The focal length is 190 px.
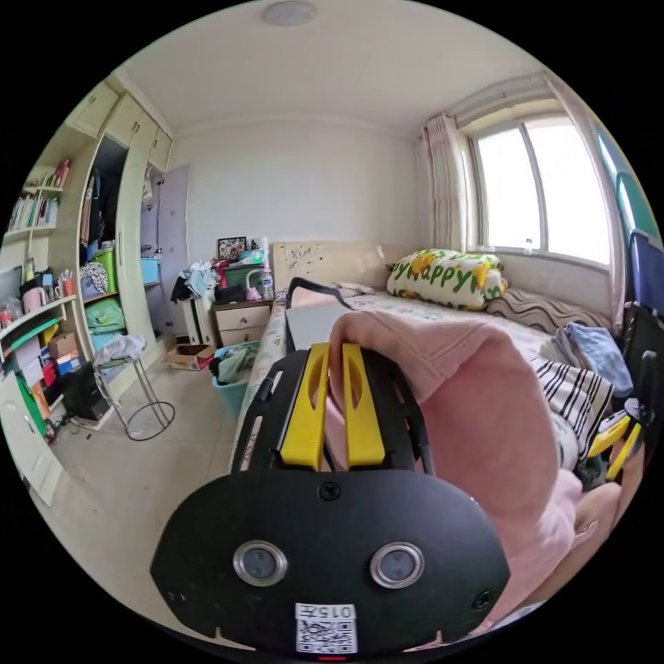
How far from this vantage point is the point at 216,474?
747 mm

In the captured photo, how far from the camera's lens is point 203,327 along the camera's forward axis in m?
1.682

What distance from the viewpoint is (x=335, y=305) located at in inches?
62.67

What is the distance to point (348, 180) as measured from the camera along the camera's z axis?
6.537 feet

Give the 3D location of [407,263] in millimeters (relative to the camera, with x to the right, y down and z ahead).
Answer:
(748, -772, 1849)

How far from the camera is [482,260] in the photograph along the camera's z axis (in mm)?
1329

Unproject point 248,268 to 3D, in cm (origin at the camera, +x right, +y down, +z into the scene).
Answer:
(-86.4, -69.5, 175.5)

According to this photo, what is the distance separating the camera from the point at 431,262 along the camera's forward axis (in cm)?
164.4

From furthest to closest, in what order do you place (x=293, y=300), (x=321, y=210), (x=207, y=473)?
(x=321, y=210) > (x=293, y=300) > (x=207, y=473)

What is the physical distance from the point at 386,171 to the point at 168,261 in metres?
3.053

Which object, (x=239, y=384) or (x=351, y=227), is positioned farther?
(x=351, y=227)

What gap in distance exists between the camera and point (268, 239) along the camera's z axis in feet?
6.687

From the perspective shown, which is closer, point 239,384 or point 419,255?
point 239,384

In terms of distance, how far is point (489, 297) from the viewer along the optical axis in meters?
1.318

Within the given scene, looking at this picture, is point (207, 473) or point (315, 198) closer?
point (207, 473)

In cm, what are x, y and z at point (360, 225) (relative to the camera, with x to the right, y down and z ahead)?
(31.3, -143.1, 222.4)

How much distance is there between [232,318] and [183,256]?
1.198m

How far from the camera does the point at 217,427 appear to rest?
40.33 inches

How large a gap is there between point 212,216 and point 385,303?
2.226 metres

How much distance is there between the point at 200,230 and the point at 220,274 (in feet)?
2.660

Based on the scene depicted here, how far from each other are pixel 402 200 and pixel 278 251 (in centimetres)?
181.1

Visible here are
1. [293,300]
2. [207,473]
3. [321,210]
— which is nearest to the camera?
[207,473]

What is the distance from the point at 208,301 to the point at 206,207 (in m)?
1.258
